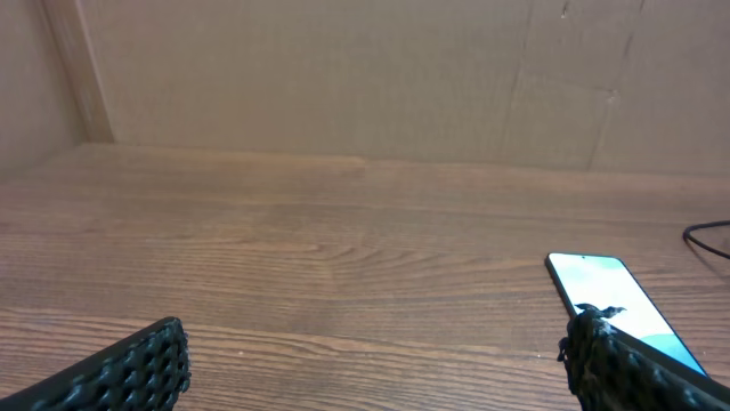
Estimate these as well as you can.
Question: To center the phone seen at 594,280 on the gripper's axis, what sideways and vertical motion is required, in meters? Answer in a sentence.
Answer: Move the gripper 0.22 m to the right and 0.15 m down.

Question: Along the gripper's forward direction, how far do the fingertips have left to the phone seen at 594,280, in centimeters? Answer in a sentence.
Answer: The axial distance from the jaws to the phone seen at 594,280 is 21 cm.

